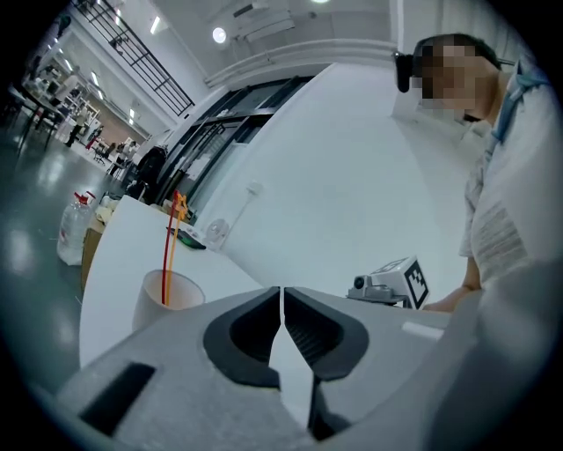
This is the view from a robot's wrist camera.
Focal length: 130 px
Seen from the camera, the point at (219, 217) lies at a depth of 97.5 cm.
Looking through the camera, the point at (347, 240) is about 67.0 cm away.
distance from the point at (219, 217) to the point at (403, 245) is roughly 122.2 cm
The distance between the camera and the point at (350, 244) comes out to 65.9 cm.
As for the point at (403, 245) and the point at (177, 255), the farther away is the point at (403, 245).
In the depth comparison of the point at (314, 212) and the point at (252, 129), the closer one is the point at (314, 212).
